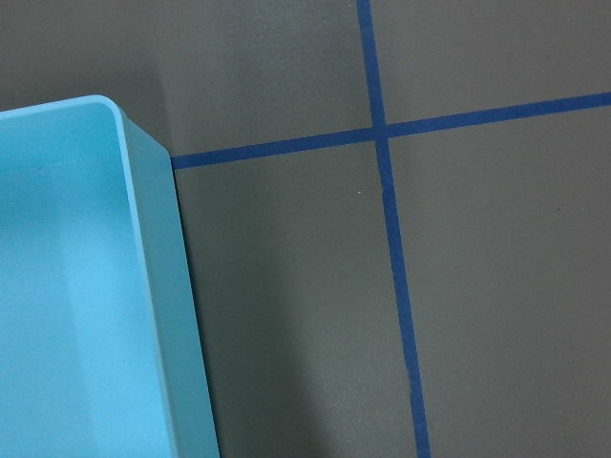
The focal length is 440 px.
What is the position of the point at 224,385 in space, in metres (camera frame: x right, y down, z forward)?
(-0.065, 0.127, 0.352)

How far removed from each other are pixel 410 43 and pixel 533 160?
0.13 meters

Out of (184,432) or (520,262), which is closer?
(184,432)

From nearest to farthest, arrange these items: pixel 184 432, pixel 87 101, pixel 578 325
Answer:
1. pixel 87 101
2. pixel 184 432
3. pixel 578 325

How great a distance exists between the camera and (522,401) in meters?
0.34

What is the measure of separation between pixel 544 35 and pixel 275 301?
0.960 feet

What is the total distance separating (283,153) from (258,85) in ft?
0.18

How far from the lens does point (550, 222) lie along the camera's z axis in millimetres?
341

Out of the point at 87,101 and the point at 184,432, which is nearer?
the point at 87,101

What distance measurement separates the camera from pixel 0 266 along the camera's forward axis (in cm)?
35.4

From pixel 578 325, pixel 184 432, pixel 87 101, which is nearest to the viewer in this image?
pixel 87 101

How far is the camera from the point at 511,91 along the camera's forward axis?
0.34 metres

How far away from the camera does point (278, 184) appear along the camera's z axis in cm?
34.7

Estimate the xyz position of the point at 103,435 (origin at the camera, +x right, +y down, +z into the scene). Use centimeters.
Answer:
(-16.3, 16.8, 35.5)

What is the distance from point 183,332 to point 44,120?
0.16 meters

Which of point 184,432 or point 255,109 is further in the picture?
point 255,109

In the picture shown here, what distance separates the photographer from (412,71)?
0.34 m

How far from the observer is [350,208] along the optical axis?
0.35 metres

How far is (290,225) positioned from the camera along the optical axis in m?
0.35

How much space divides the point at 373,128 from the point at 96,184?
22.3 centimetres

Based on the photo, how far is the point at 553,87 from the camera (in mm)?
338

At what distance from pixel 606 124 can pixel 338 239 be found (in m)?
0.22

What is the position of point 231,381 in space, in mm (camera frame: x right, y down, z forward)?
(-59, 123, 352)
